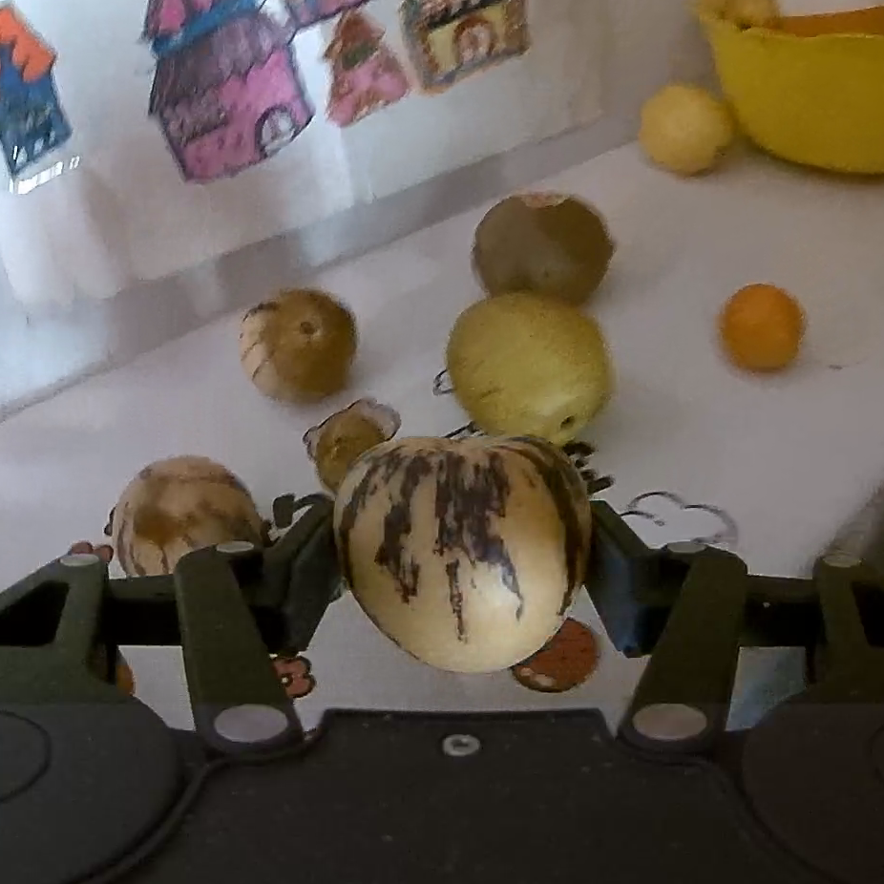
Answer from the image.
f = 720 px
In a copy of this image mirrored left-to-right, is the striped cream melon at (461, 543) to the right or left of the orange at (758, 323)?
right

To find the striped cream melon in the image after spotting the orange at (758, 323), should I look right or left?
left

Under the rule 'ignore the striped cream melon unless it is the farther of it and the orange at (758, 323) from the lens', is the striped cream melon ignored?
yes

